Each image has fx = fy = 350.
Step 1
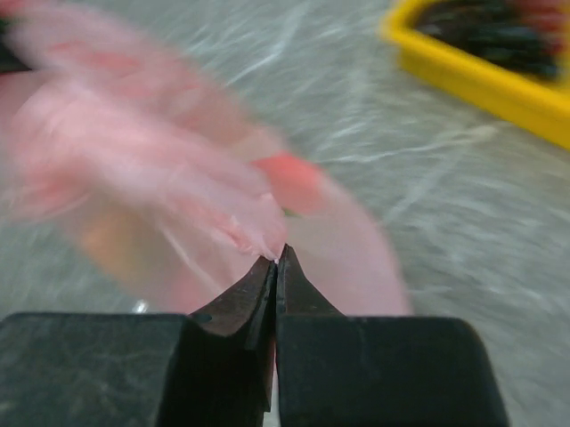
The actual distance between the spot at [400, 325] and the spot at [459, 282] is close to 13 inches.
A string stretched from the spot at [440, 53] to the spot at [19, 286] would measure 20 inches.
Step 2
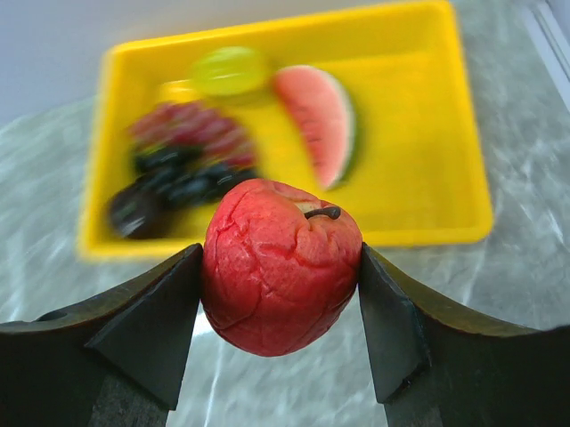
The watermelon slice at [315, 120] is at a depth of 14 inches.
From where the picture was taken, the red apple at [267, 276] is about 5 inches away.
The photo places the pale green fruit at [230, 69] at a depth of 15 inches.
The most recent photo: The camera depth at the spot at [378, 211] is 14 inches.
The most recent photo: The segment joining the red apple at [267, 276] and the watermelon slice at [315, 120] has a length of 11 inches.
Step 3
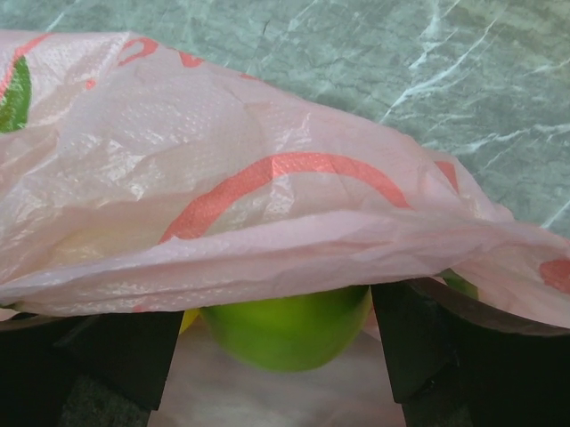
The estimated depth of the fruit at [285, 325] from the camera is 4 inches.
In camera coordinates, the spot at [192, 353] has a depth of 8 inches.
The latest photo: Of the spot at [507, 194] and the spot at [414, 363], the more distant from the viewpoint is the spot at [507, 194].
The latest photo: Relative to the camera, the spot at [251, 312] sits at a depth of 4 inches.
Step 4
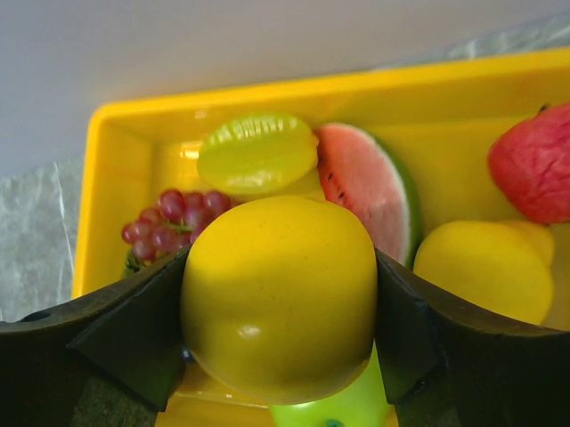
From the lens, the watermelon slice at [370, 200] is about 9 inches away.
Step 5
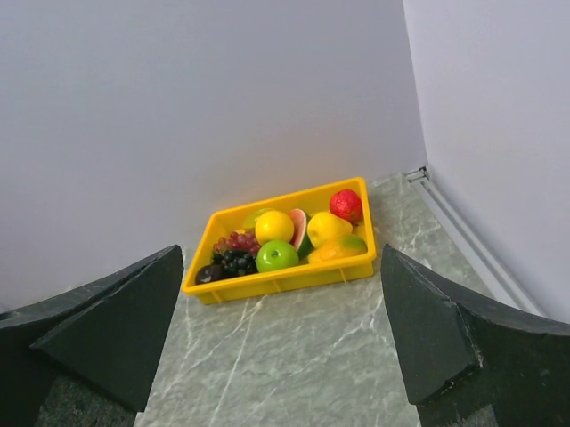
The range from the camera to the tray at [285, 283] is 25 inches.
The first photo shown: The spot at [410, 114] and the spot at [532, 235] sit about 7 inches from each other.
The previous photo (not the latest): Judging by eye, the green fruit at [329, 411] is 7 inches from the camera.
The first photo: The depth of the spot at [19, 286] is 16 inches.
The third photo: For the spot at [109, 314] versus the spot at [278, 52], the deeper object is the spot at [278, 52].
